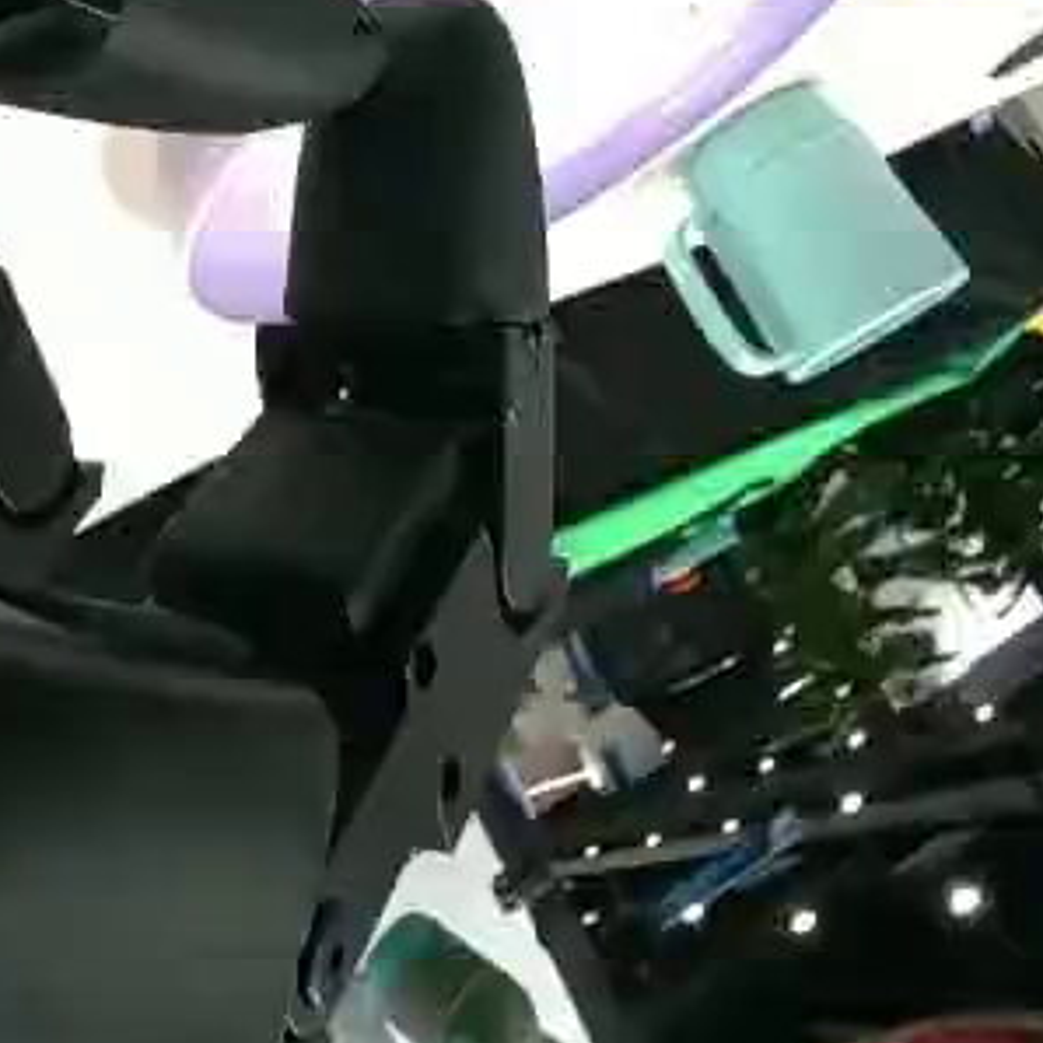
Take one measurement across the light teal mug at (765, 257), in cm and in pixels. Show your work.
Actual size ≈ 9.3 cm
Opposite edges: (691, 310), (892, 170)
Size in pixels = √((892 − 691)² + (310 − 170)²) = 245 px
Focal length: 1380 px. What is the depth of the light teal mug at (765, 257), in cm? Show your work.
Depth = focal length × actual size ÷ size in pixels = 1380 × 9.3 ÷ 245 = 52.4 cm
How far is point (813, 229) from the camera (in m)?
0.50
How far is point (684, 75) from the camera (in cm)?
39.1
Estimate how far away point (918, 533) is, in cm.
387.9
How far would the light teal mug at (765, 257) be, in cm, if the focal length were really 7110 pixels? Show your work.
Depth = focal length × actual size ÷ size in pixels = 7110 × 9.3 ÷ 245 = 269.9 cm
